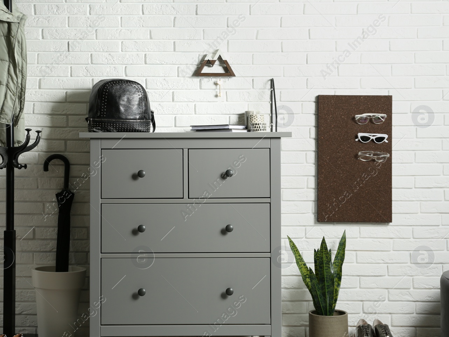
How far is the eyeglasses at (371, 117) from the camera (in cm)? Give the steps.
Edges: (354, 118), (386, 117)
Physical span: about 20.1 cm
Apparent span = sqrt((386 - 354)^2 + (118 - 117)^2) = 32 px
Focal length: about 400 px
Distance = focal length * physical span / apparent span = 400 * 20.1 / 32 = 251.3 cm
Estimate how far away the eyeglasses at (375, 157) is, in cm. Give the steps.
Edges: (358, 154), (389, 156)
Physical span: about 19.8 cm
Apparent span = sqrt((389 - 358)^2 + (156 - 154)^2) = 31 px
Distance = focal length * physical span / apparent span = 400 * 19.8 / 31 = 255.5 cm
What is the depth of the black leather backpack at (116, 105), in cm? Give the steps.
Edges: (85, 118), (154, 118)
Physical span: about 36.8 cm
Apparent span = 154 - 85 = 69 px
Distance = focal length * physical span / apparent span = 400 * 36.8 / 69 = 213.3 cm
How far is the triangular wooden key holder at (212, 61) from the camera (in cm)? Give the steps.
Edges: (194, 74), (234, 74)
Physical span: about 25.7 cm
Apparent span = 234 - 194 = 40 px
Distance = focal length * physical span / apparent span = 400 * 25.7 / 40 = 257.0 cm
